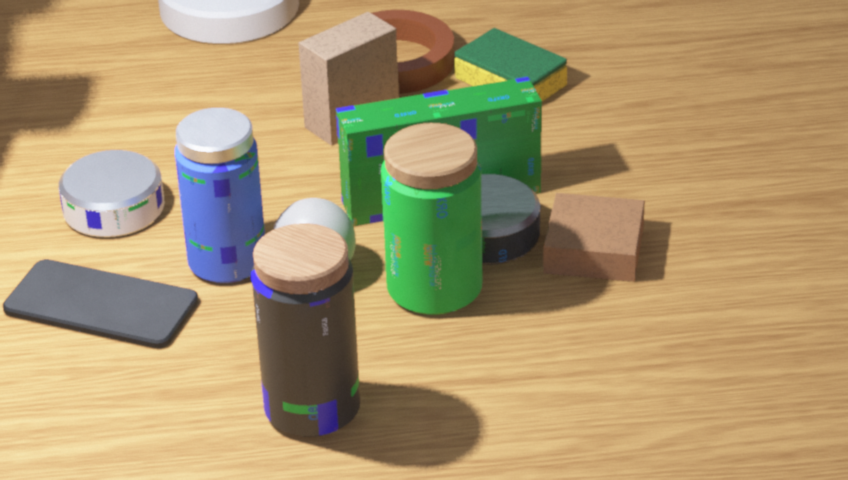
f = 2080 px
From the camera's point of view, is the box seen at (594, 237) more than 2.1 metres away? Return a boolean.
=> False
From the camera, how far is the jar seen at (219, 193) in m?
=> 1.60
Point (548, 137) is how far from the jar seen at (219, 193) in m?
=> 0.35
